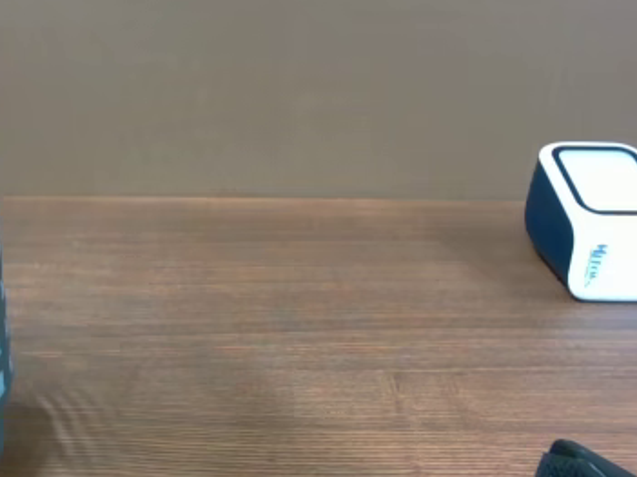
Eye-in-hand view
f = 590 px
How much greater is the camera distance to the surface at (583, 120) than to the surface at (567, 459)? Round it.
Close to 53 cm.
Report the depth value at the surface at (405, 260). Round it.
The camera is 52 cm from the surface at (405, 260).
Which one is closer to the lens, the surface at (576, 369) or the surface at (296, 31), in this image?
The surface at (576, 369) is closer.
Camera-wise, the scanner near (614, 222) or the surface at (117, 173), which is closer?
I'd say the scanner near (614, 222).
